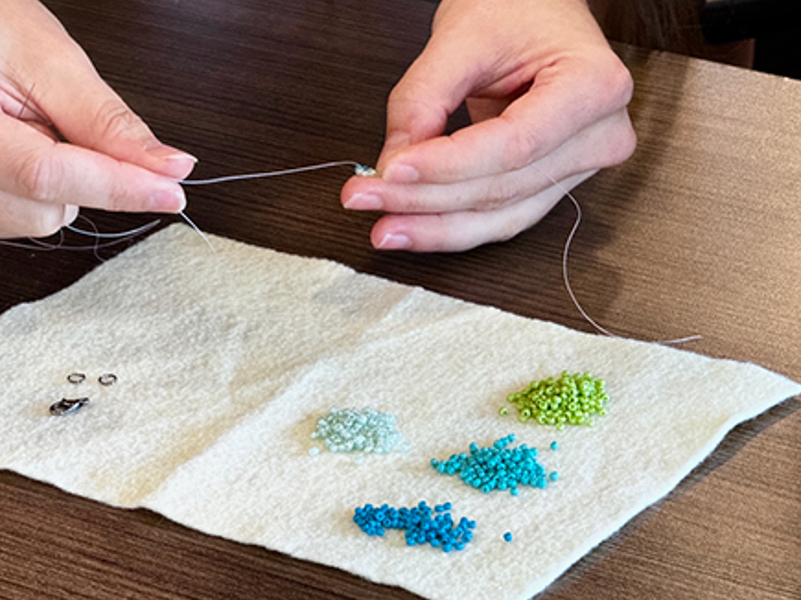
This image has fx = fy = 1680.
- max dimension of the green bead pile @ (562,400): 0.037 m
- max dimension of the pile of seed beads @ (418,525): 0.039 m
- Distance (the beige felt mat @ (282,374), the pile of seed beads @ (418,525)): 0.095 m
